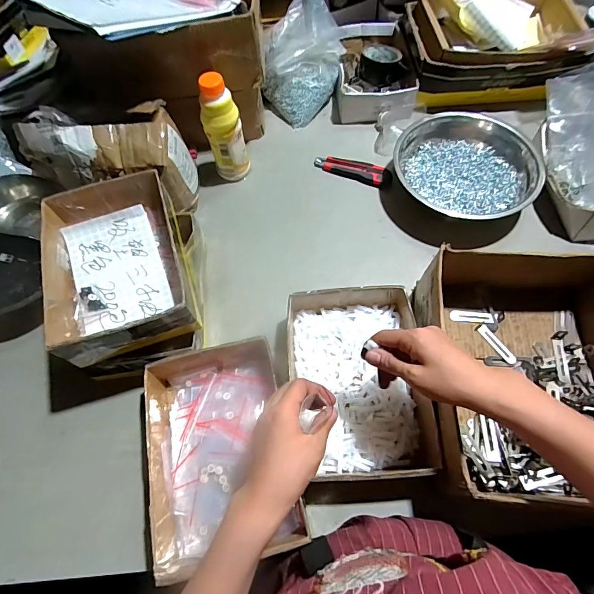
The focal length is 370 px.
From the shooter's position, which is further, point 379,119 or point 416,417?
point 379,119

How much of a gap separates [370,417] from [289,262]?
0.308 meters

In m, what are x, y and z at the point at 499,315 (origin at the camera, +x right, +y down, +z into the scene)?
(0.312, 0.028, 0.564)

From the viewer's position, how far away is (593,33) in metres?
0.653

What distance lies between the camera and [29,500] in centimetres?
48.9

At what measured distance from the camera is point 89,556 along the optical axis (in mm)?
495

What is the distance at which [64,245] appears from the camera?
54.9 cm

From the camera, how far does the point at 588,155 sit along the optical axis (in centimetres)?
63.0

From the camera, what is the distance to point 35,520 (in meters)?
0.479

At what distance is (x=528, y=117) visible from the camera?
758 millimetres

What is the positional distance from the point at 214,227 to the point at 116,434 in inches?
15.30

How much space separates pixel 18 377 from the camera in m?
0.574

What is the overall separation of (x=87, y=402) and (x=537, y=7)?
1.149 meters

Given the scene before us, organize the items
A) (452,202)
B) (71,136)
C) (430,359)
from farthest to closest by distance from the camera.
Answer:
(452,202) → (71,136) → (430,359)

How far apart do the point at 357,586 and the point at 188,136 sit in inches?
29.80

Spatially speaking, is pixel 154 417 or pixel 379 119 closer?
pixel 154 417

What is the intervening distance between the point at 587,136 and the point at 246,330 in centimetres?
67.4

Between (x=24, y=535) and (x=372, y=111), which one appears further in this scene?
(x=372, y=111)

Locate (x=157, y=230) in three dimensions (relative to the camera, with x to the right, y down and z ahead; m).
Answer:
(-0.221, -0.105, 0.579)

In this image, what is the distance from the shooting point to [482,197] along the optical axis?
2.156 ft

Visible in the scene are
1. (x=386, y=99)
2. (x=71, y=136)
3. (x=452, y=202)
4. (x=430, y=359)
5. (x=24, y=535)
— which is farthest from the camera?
(x=386, y=99)

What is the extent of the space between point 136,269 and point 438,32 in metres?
0.715

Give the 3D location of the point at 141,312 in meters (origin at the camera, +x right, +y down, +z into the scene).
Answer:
(-0.217, 0.022, 0.509)
